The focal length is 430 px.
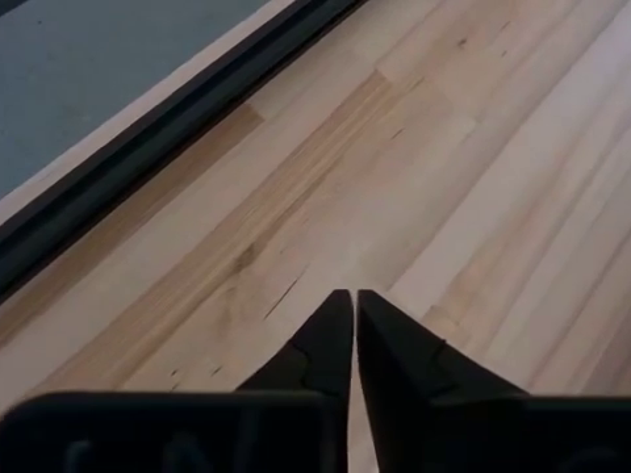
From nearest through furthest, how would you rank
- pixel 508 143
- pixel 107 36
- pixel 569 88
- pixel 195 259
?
pixel 195 259
pixel 107 36
pixel 508 143
pixel 569 88

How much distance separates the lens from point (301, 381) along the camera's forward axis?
0.06m

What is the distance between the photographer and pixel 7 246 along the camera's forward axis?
19.2 cm

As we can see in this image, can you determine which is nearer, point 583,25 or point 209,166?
point 209,166

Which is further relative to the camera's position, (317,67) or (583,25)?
(583,25)

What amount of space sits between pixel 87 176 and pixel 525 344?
24.2 cm

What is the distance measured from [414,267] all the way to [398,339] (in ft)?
0.53

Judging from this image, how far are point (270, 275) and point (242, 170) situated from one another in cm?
6.1

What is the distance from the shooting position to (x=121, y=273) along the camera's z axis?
210mm

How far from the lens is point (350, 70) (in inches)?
10.46

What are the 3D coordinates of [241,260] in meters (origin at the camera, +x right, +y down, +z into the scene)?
(-0.038, 0.013, 0.220)

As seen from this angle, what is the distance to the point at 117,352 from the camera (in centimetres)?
20.0

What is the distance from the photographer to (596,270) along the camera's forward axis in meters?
0.25

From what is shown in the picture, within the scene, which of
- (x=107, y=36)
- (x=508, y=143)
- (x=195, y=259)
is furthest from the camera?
(x=508, y=143)

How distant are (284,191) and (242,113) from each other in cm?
5.3

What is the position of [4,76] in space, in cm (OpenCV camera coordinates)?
(-16.4, -8.4, 22.6)

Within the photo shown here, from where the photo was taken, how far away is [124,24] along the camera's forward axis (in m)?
0.24

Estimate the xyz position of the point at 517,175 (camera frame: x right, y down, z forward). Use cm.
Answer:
(12.4, -3.8, 26.0)

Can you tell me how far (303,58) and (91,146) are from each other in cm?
13.3

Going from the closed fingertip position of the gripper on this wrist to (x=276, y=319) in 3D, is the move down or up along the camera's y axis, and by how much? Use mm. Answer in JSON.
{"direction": "down", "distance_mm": 22}

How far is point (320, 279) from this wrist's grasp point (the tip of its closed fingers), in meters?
0.11

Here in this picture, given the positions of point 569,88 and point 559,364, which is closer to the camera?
point 559,364

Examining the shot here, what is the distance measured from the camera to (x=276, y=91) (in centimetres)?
25.4

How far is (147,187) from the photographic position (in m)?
0.23

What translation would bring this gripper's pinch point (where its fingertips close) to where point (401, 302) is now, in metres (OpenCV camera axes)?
(0.034, 0.015, 0.116)

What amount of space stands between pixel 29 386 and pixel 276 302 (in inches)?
4.60

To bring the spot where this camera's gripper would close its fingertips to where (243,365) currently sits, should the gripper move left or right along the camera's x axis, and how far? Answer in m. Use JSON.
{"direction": "left", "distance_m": 0.046}
